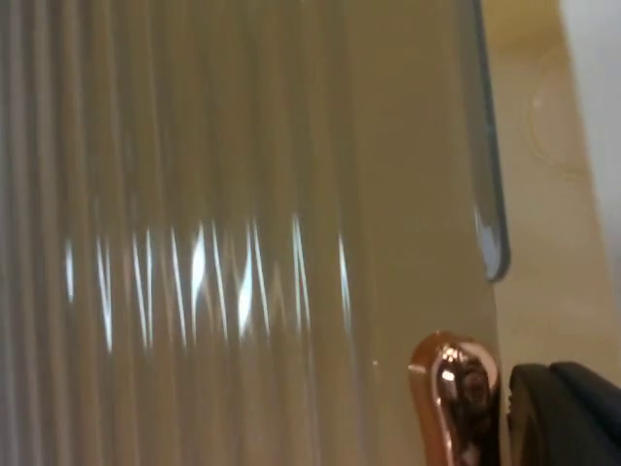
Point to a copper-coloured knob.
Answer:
[456, 389]

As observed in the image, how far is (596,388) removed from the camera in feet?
0.340

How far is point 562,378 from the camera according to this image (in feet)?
0.358

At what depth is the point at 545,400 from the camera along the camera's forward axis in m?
0.100

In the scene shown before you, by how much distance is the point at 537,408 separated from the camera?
101 mm

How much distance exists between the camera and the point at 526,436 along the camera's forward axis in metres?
0.108

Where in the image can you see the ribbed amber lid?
(244, 194)

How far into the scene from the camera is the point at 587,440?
0.282 ft
